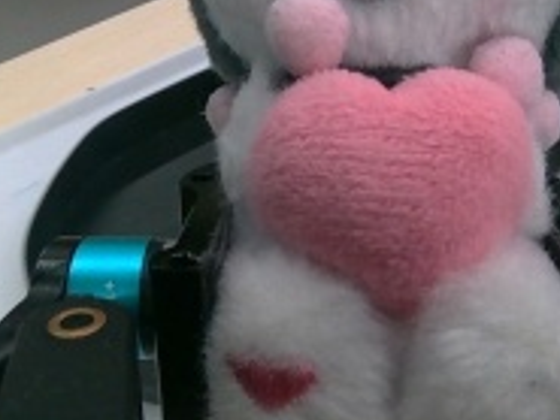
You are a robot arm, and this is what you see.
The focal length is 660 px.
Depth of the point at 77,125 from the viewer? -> 37 centimeters
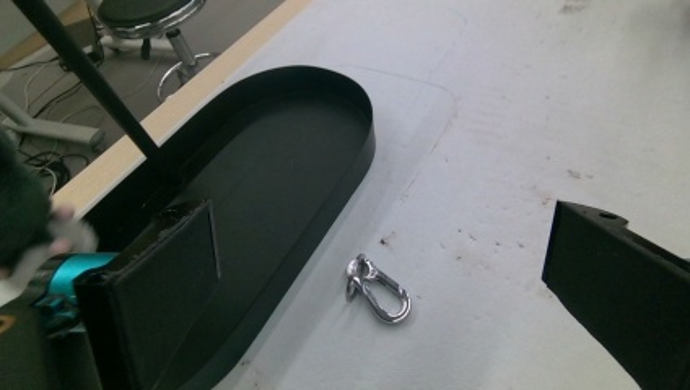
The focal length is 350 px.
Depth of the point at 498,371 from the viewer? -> 19 centimeters
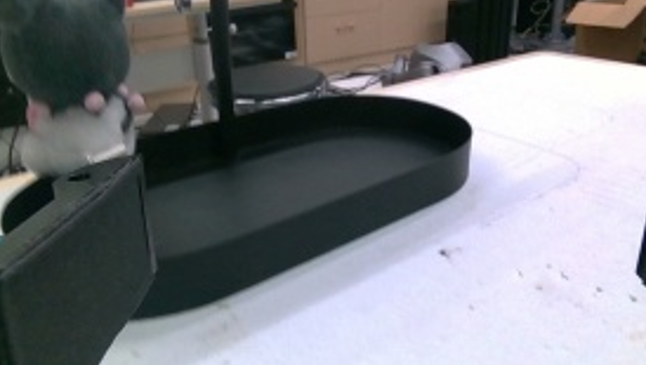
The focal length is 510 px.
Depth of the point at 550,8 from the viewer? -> 327 centimeters
